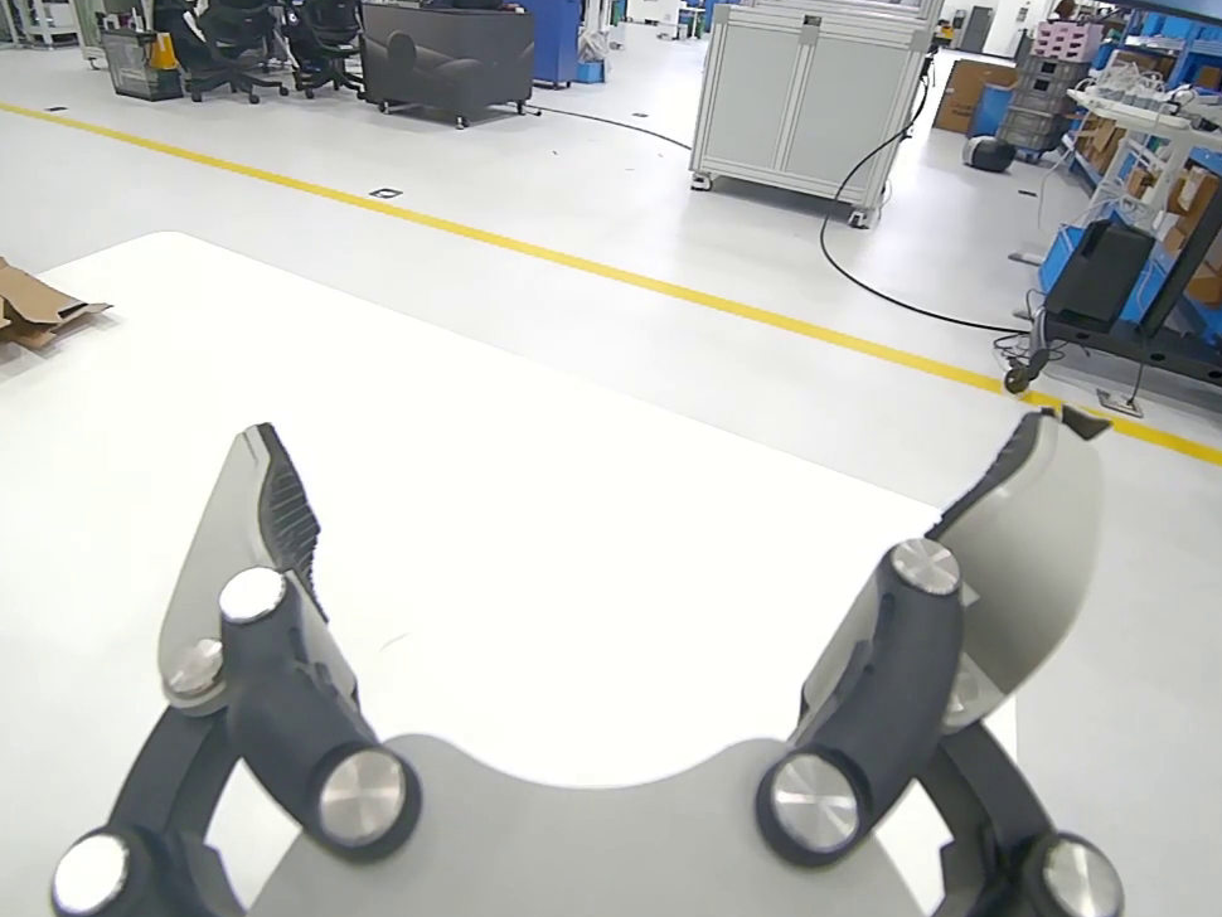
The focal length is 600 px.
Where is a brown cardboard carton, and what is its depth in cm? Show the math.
Pixel: (963, 90)
Opposite edges: (964, 132), (986, 61)
Apparent span = sqrt((986 - 964)^2 + (132 - 61)^2) = 74 px
Physical span ≈ 58.9 cm
Distance from the camera = focal length * physical span / apparent span = 600 * 58.9 / 74 = 477.6 cm
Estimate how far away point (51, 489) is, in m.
0.420
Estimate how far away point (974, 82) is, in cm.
502.3
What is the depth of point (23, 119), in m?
2.623
